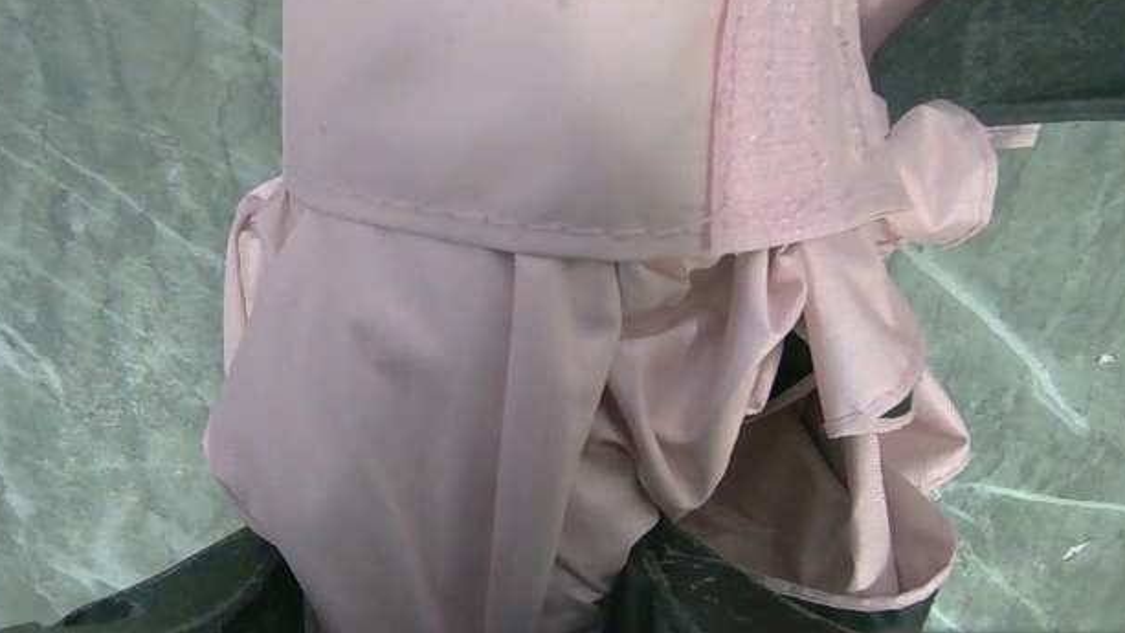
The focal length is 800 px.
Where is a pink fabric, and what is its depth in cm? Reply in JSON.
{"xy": [492, 402], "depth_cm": 7.8}
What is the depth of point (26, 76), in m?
0.122
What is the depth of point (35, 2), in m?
0.119
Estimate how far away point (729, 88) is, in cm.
7.2
